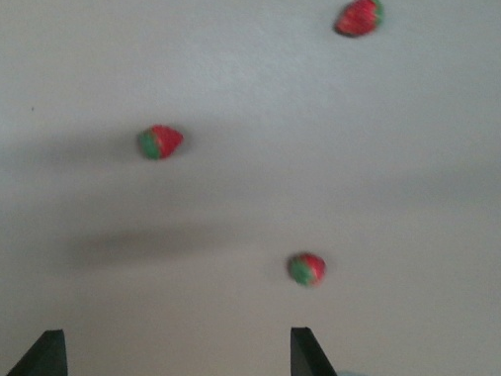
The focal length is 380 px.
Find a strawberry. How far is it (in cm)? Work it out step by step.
Location: (361, 18)
Opposite edges: (351, 2), (366, 33)
Size in the image = √((366 - 351)² + (33 - 2)²) = 34 px
True size ≈ 3.0 cm
Distance = focal length · true size / size in the image = 380 · 3.0 / 34 = 33.5 cm
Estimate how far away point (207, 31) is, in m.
0.351
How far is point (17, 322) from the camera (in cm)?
41.6
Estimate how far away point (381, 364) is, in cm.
43.0
